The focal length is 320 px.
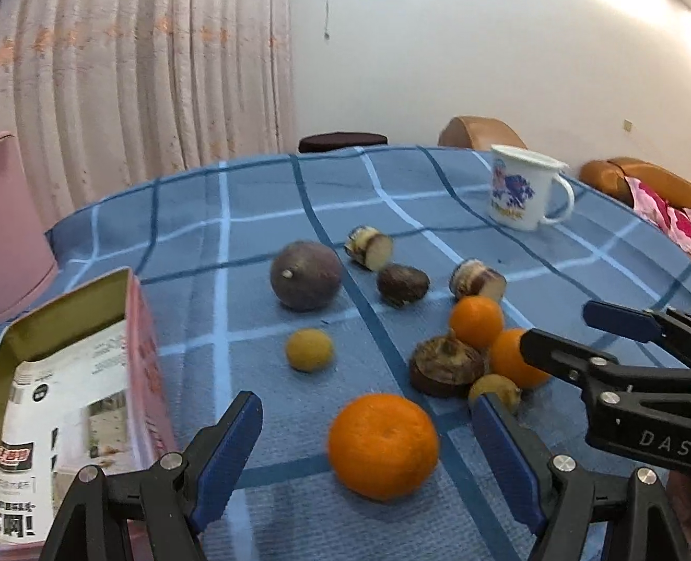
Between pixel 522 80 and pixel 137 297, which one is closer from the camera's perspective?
pixel 137 297

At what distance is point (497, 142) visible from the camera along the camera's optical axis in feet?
4.06

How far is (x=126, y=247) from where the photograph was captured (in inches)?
13.85

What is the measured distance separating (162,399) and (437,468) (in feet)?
0.50

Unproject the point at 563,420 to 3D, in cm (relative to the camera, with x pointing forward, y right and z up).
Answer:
(13.9, 12.4, -7.7)

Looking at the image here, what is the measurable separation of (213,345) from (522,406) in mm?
198

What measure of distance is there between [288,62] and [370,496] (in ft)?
8.81

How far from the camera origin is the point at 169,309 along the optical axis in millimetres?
238

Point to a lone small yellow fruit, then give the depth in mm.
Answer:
(308, 350), 175 mm

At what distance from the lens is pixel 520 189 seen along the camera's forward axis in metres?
0.33

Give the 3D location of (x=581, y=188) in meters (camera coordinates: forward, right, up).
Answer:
(0.382, 0.358, 0.153)

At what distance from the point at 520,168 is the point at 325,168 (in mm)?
262

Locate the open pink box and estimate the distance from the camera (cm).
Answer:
(145, 368), 14.8 cm

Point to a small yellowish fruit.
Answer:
[495,389]

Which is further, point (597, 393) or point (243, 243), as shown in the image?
point (243, 243)

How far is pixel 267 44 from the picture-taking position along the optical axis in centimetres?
176.1

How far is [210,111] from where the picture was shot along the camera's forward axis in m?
1.47

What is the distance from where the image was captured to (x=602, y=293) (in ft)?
0.78

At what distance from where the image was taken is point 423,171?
45.4cm

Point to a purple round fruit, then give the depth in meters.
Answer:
(306, 275), 0.205 meters
